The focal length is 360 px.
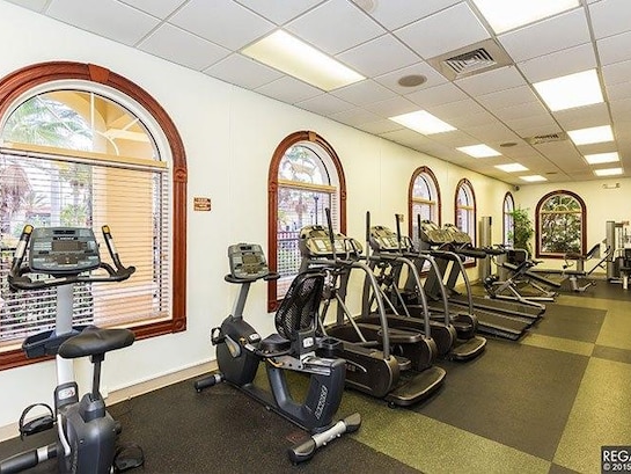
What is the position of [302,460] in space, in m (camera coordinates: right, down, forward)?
(-0.07, 1.38, 2.26)

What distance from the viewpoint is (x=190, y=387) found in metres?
3.44

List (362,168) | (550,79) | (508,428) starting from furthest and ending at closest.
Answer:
1. (362,168)
2. (550,79)
3. (508,428)

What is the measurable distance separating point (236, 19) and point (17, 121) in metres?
1.82

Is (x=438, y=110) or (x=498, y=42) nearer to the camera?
(x=498, y=42)

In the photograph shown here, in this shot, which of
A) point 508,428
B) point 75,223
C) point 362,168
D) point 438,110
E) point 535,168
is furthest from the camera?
point 535,168

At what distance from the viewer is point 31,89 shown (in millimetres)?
2819

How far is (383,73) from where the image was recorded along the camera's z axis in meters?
3.71

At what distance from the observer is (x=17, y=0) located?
2689mm

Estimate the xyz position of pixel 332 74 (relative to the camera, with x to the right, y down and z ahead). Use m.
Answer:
(0.19, -1.71, 3.85)

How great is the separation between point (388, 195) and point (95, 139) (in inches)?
172

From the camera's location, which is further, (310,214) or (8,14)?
(310,214)

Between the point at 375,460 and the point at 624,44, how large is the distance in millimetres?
3841

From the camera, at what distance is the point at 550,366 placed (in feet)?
12.1

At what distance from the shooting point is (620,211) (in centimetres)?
1032

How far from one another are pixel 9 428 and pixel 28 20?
9.59ft

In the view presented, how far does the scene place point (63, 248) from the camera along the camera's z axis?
90.6 inches

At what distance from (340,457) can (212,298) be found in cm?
210

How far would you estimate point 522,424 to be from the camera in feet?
8.60

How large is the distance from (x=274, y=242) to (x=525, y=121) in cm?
402

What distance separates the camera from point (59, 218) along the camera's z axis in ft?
9.88

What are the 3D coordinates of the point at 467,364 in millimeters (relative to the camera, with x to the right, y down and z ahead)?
(1636, 1369, 3832)

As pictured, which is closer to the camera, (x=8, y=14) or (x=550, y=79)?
(x=8, y=14)
